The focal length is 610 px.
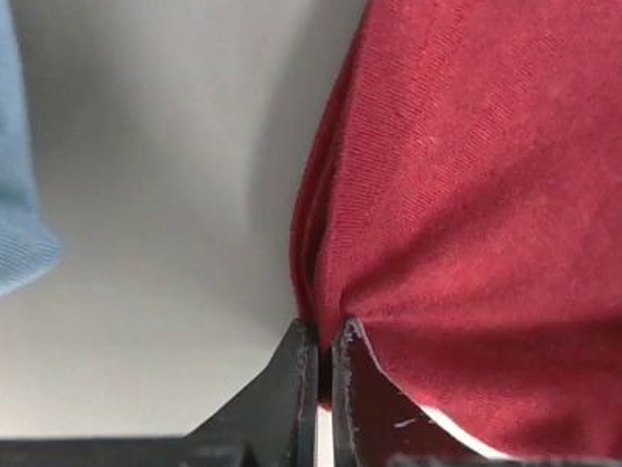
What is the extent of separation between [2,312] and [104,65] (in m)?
0.064

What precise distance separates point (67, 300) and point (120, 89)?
0.052 meters

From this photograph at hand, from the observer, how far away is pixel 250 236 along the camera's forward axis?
141mm

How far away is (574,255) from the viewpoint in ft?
0.468

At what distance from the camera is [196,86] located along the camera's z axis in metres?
0.127

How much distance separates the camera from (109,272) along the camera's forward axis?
141mm

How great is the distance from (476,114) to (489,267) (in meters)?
0.036

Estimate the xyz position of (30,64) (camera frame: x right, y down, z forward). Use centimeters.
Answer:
(-5.6, -3.4, 12.2)

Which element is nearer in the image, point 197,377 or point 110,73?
point 110,73

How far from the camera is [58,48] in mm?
121

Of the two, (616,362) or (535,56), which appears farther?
(616,362)

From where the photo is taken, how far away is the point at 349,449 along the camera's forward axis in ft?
0.239

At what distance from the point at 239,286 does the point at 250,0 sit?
2.50 inches

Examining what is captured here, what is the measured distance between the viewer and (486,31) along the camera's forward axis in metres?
0.123

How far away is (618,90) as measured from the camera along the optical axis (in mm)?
131

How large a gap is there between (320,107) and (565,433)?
0.339ft

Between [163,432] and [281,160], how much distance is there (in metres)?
0.080

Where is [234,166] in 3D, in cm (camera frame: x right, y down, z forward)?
(-1.7, -1.5, 13.4)

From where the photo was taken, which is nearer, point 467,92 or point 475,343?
point 467,92

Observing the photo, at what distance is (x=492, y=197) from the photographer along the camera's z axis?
5.32 inches

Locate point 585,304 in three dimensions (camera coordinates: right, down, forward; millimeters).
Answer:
(68, 18, 148)
